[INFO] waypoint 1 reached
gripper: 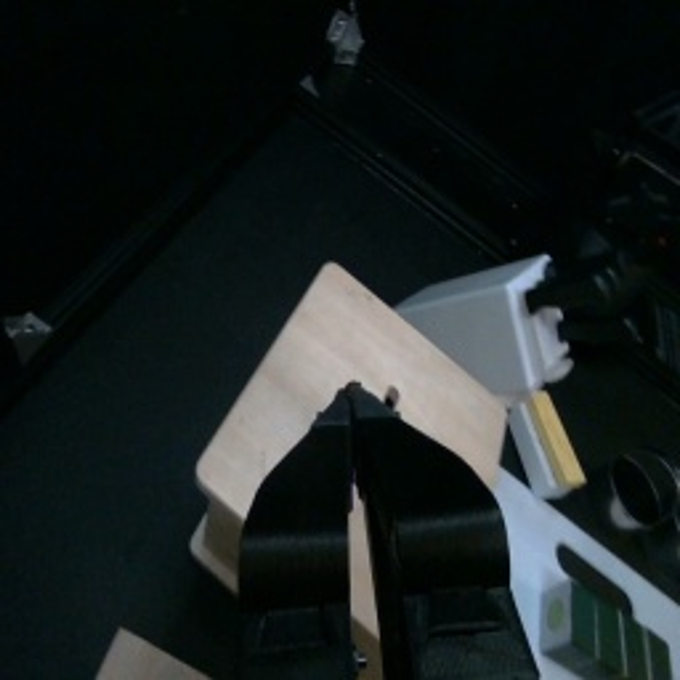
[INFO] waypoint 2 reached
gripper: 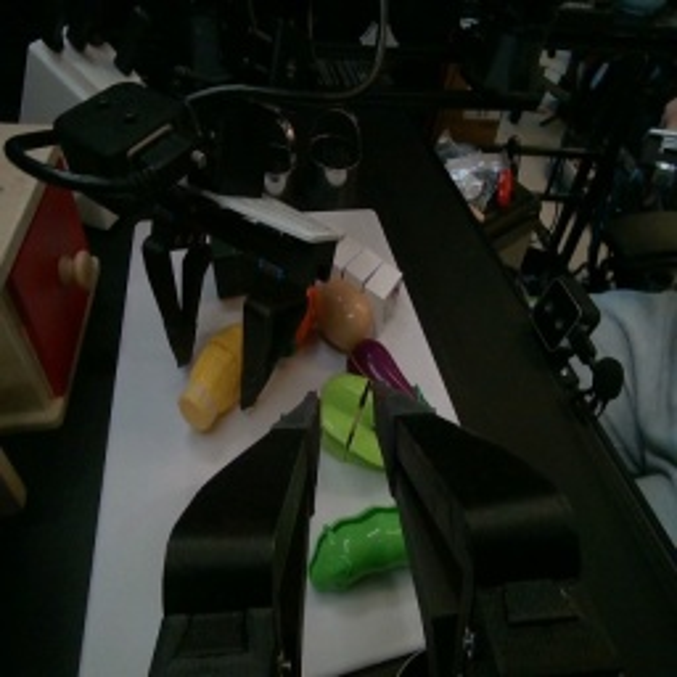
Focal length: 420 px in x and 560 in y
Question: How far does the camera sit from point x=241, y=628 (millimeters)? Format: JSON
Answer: {"result_mm": 68}

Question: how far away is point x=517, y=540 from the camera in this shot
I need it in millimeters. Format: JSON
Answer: {"result_mm": 71}

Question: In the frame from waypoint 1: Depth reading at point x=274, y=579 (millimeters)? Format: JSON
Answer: {"result_mm": 69}

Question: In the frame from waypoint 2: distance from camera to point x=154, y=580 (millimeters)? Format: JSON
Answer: {"result_mm": 262}

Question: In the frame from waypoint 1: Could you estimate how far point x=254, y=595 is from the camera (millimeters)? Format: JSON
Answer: {"result_mm": 69}

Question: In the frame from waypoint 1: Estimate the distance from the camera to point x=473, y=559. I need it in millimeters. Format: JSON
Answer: {"result_mm": 71}

